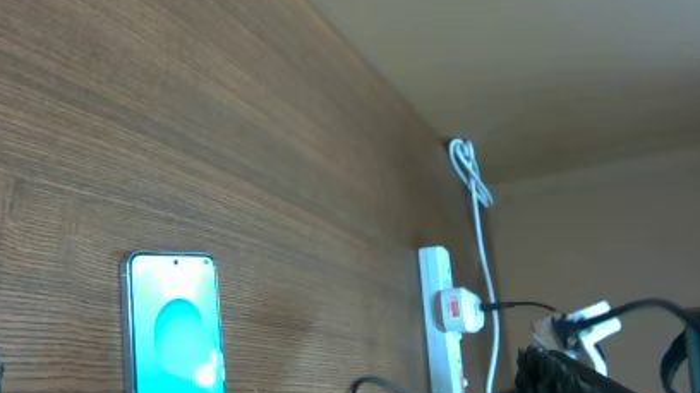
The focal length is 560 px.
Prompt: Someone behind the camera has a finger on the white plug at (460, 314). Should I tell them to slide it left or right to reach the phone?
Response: Left

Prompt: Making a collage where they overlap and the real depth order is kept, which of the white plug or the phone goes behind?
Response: The white plug

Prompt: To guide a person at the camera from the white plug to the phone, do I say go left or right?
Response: Left

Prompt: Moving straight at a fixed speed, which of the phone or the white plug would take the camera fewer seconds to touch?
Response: The phone

